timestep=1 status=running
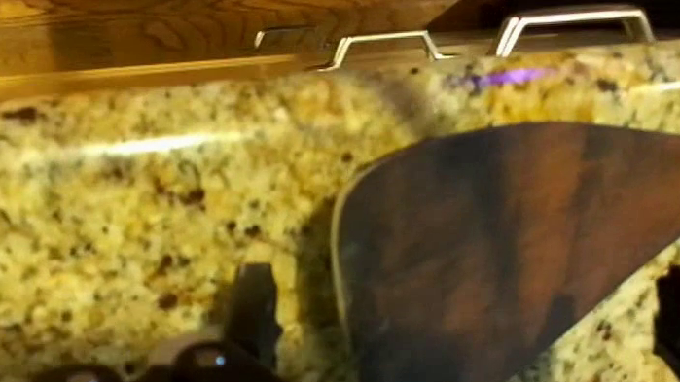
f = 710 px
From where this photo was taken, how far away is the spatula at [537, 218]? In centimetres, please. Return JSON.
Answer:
{"estimate_cm": 18.4}
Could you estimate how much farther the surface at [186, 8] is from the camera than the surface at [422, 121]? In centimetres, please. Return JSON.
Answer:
{"estimate_cm": 89.6}
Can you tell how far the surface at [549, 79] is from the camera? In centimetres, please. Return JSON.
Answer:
{"estimate_cm": 19.8}
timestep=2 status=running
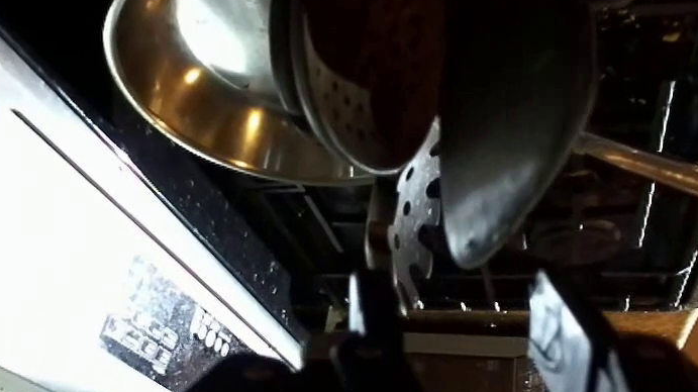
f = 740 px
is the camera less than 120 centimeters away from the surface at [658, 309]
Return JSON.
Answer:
{"estimate": true}
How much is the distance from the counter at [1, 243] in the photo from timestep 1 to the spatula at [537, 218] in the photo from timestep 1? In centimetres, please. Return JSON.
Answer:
{"estimate_cm": 12.9}
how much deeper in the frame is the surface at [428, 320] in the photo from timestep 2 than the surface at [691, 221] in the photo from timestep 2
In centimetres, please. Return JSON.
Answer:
{"estimate_cm": 32.3}
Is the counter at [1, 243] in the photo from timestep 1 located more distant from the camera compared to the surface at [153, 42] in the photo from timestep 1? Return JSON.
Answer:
{"estimate": false}
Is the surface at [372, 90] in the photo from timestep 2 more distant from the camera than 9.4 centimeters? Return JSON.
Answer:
{"estimate": true}
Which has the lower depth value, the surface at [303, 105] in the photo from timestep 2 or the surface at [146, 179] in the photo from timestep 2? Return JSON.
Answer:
{"estimate": "surface at [303, 105] in the photo from timestep 2"}
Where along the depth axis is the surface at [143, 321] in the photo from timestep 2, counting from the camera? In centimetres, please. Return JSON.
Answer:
{"estimate_cm": 59.4}
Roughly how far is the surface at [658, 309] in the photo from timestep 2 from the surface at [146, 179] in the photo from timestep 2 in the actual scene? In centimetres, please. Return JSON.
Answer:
{"estimate_cm": 67.7}
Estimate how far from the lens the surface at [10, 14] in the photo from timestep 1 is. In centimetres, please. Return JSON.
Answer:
{"estimate_cm": 101.2}
